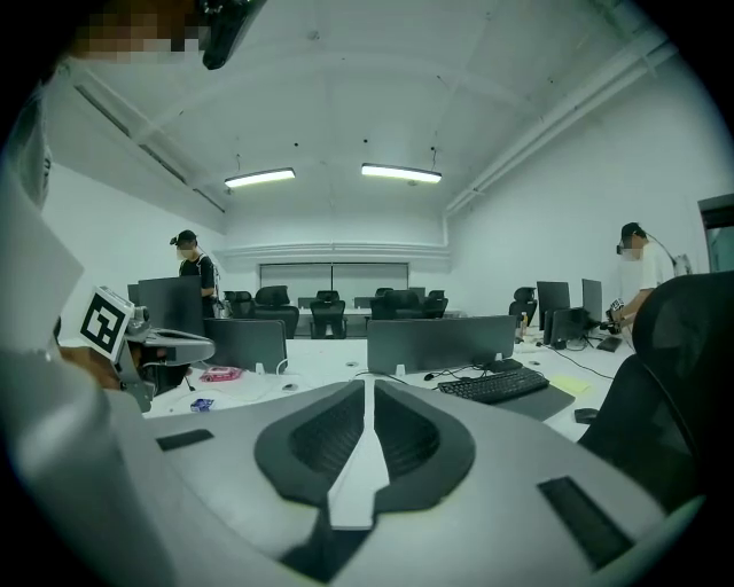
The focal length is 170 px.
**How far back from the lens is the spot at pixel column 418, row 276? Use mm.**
Around 3838 mm.

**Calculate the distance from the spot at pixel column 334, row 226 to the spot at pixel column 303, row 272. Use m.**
Around 1.303 m.

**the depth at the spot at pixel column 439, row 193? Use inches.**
Around 126.2 in.

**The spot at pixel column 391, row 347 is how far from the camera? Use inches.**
Around 28.9 in.

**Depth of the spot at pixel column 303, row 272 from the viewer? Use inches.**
Around 150.9 in.

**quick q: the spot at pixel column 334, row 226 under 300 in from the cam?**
Yes.

